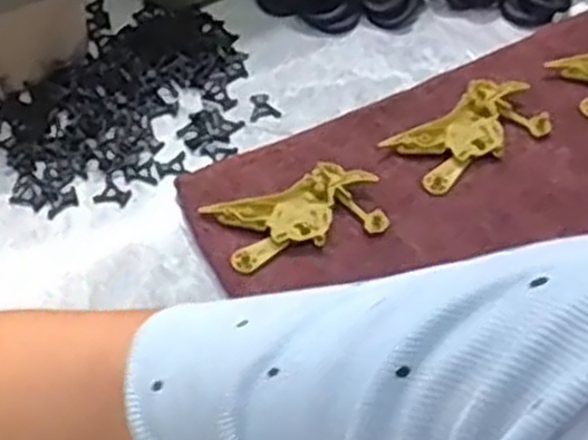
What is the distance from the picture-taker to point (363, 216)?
561 mm

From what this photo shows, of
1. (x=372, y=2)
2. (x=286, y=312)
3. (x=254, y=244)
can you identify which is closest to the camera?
(x=286, y=312)

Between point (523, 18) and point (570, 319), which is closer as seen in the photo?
point (570, 319)

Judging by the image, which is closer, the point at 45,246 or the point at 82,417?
the point at 82,417

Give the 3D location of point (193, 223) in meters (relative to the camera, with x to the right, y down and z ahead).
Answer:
(-0.063, 0.002, 0.556)

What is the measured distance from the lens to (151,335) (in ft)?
1.136

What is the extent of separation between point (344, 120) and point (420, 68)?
3.29 inches

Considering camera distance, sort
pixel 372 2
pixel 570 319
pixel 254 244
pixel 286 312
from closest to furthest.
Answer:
1. pixel 570 319
2. pixel 286 312
3. pixel 254 244
4. pixel 372 2

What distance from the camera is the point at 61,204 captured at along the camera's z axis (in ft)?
1.865

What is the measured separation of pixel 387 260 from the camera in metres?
0.554

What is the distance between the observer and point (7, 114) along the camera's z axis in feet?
1.986

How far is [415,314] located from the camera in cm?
27.8

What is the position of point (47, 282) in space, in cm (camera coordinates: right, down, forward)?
(-15.0, 3.8, 53.4)

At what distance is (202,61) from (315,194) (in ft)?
0.473

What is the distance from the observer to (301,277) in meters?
0.543

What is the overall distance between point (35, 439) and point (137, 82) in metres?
0.335

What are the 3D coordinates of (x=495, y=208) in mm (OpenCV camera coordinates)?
(125, -6, 573)

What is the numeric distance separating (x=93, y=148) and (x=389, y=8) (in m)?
0.239

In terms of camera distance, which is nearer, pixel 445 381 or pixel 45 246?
pixel 445 381

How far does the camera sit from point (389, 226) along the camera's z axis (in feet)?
1.834

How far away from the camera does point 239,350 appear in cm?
31.7

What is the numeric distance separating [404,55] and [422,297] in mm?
401

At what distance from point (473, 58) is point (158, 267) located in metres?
0.286
